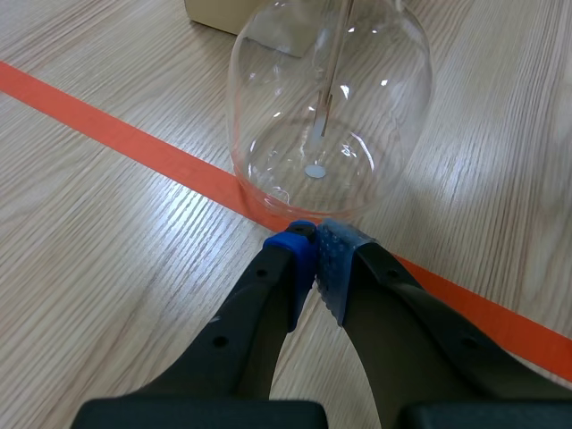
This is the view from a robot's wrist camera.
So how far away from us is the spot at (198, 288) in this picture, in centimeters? Roughly 17.0 centimeters
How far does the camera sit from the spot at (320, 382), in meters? Roughly 0.153 meters
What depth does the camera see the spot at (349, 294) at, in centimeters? Roughly 10.7 centimeters
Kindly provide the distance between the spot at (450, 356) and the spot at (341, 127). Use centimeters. Roughly 18.3 centimeters
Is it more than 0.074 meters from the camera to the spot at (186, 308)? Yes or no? Yes
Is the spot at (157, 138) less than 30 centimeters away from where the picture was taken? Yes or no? Yes
